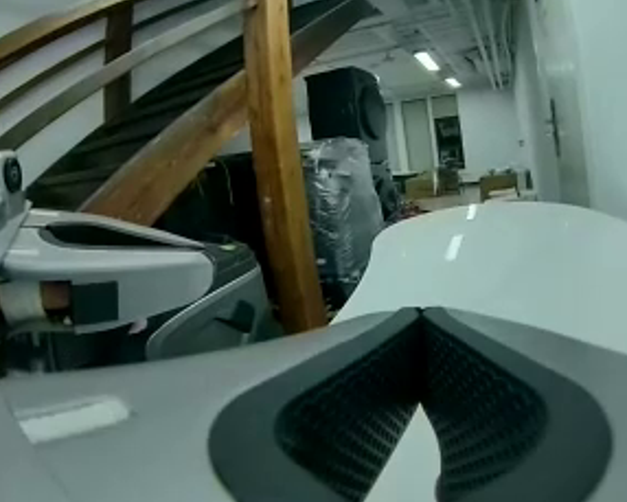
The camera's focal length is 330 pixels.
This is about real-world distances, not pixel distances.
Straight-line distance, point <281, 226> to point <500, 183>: 3.27 m.
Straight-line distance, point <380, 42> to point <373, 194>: 1.76 m.
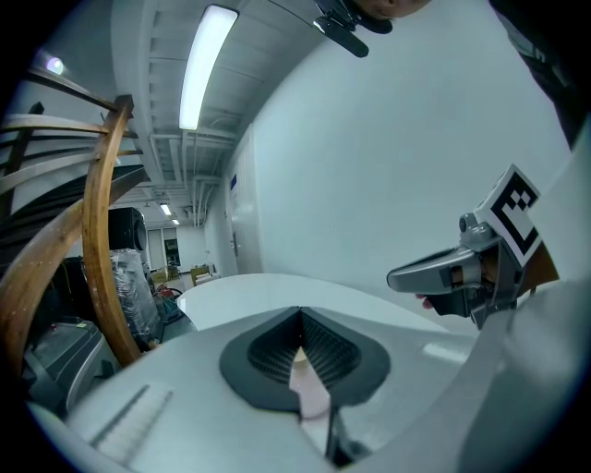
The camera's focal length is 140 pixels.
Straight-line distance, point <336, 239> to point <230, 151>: 1.85 m.
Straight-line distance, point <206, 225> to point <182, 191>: 1.31 m.
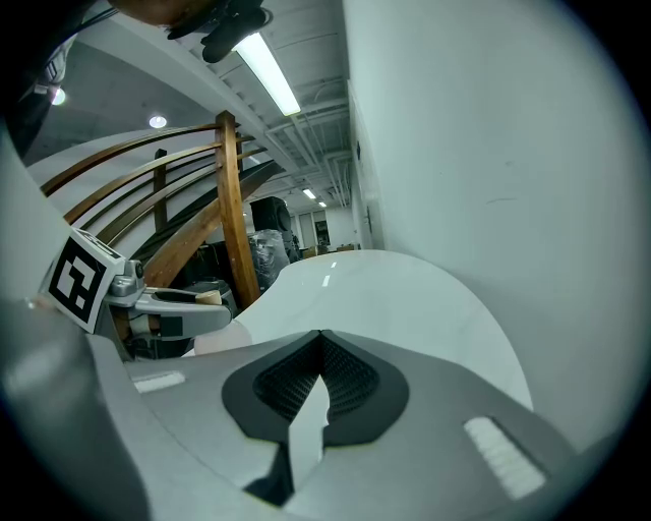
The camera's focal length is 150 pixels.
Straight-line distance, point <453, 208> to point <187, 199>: 2.93 m.
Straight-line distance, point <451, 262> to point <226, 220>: 1.42 m.
